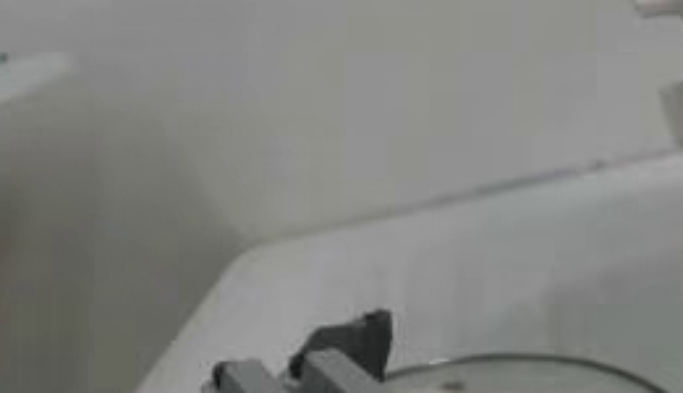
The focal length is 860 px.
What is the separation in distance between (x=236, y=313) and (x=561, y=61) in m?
0.325

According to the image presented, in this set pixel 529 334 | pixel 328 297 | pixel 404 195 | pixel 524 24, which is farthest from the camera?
pixel 404 195

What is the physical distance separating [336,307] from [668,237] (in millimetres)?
236

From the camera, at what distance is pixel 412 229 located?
72.3 centimetres

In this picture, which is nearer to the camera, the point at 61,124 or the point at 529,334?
the point at 529,334

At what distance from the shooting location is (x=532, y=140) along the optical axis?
73.0cm

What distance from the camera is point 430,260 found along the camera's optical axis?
65.3cm

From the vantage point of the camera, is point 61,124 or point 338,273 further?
point 61,124

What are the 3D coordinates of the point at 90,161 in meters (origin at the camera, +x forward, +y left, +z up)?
(0.815, 0.214, 0.033)

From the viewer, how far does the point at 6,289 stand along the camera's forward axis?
0.874 metres

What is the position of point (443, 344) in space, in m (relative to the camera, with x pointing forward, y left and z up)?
(0.527, -0.063, -0.089)

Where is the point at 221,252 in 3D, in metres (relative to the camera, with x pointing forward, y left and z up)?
(0.823, 0.103, -0.049)

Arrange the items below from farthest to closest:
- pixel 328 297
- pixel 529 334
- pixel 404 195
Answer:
pixel 404 195 > pixel 328 297 > pixel 529 334

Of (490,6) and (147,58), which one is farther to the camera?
(147,58)

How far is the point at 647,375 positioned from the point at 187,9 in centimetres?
49.6

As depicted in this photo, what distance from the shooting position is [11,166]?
32.70 inches

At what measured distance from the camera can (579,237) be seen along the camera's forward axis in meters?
0.605

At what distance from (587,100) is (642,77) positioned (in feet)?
0.167

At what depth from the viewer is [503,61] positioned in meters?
0.711

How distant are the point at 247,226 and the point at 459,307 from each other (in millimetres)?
294

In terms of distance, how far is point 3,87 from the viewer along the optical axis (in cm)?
59.5

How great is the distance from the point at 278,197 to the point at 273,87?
0.100 m

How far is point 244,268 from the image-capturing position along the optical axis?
757mm
